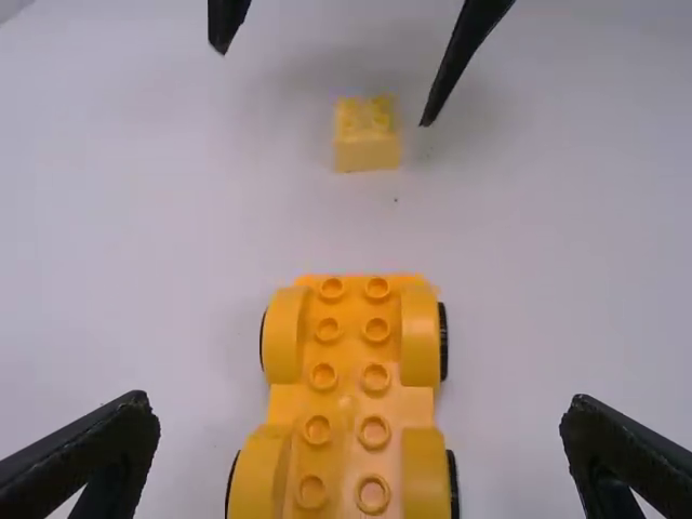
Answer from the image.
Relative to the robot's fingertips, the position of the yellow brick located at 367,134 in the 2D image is higher.
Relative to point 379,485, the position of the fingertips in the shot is higher.
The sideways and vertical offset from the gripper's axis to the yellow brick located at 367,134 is 0.5 centimeters to the right and 3.9 centimeters up.
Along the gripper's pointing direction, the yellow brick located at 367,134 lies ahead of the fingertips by 14.2 centimeters.
